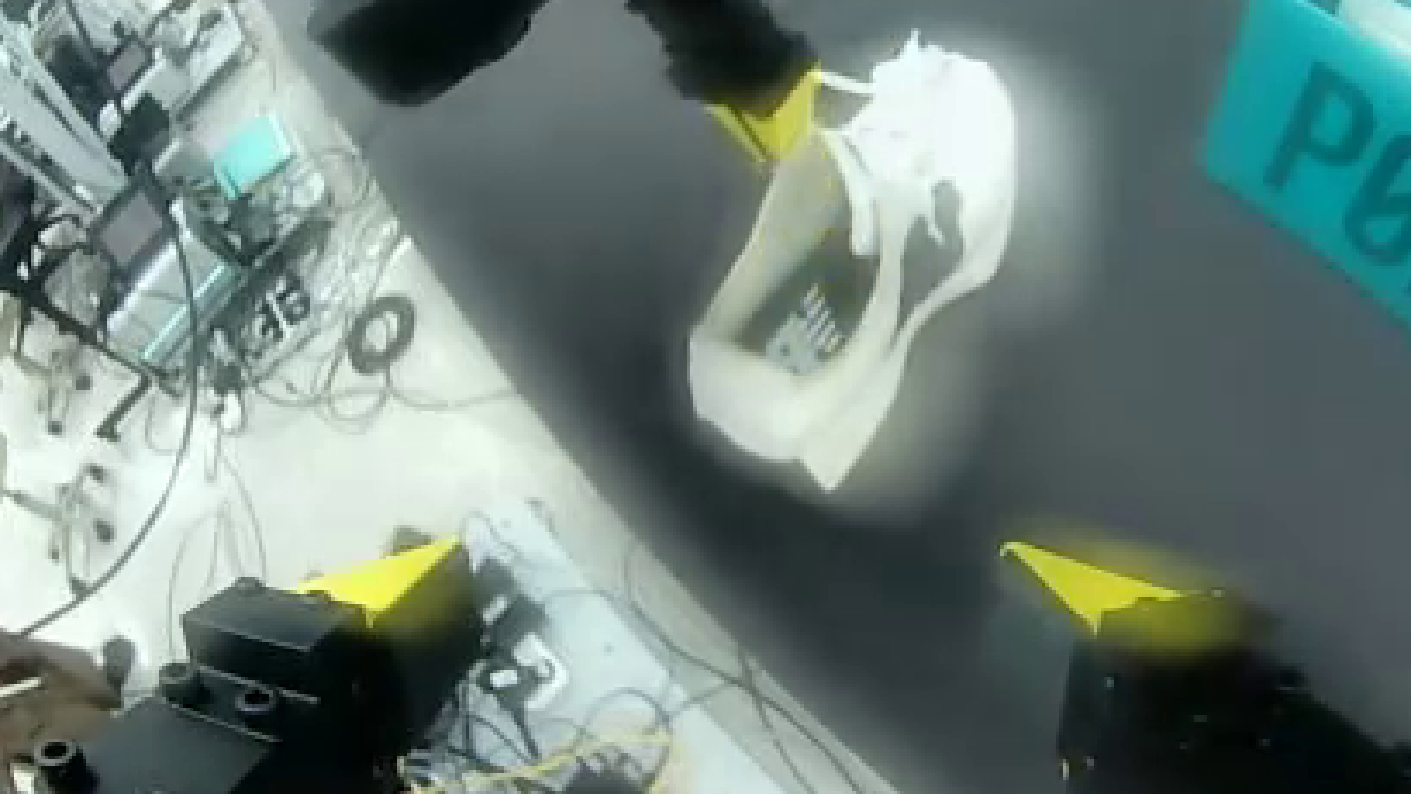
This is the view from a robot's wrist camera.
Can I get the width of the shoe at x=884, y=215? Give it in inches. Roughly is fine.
4
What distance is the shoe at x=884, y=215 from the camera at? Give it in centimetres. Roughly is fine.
33
